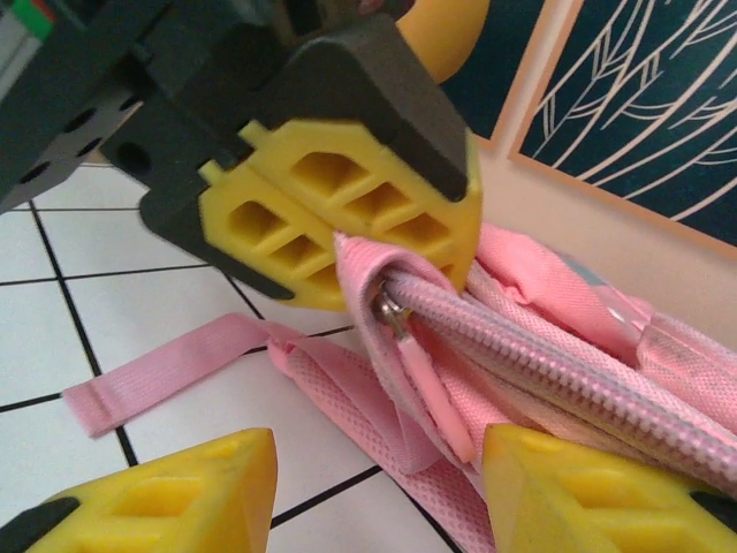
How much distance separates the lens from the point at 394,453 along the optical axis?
0.687 ft

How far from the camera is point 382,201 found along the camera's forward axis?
9.0 cm

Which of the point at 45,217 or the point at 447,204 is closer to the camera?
the point at 447,204

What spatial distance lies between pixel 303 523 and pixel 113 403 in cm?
10.3

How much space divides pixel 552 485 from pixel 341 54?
6.9 cm

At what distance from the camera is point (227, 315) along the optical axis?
0.920 ft

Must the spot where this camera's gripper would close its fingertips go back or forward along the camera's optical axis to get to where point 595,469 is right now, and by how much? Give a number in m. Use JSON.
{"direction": "back", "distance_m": 0.023}

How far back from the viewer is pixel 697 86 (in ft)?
1.27

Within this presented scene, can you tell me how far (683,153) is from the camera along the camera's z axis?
0.40 metres

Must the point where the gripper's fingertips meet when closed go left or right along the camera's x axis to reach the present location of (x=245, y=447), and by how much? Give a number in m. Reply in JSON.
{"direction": "left", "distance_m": 0.024}

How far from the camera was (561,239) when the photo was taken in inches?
19.10

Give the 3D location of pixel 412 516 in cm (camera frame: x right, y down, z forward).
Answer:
(2.0, 10.4, 20.0)

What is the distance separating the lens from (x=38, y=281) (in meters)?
0.27

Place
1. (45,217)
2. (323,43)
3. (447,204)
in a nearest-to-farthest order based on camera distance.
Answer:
(323,43)
(447,204)
(45,217)

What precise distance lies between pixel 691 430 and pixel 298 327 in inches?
9.97

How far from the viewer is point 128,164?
80 mm

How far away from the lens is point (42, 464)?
0.573 ft

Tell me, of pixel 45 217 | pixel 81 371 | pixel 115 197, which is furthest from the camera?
pixel 115 197

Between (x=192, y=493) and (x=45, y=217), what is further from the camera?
(x=45, y=217)

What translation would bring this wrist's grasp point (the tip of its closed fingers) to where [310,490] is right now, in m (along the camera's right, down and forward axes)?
(-0.027, 0.057, 0.105)

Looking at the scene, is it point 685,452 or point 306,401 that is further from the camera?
point 306,401

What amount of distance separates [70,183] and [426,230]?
0.40m

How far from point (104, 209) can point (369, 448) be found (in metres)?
0.29

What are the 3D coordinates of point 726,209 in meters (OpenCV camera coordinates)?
(0.303, -0.061, 0.380)

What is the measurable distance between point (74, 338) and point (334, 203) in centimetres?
21.6

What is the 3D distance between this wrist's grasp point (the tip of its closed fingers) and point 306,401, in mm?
157

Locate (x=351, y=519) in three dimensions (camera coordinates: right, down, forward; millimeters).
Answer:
(-7, 101, 191)
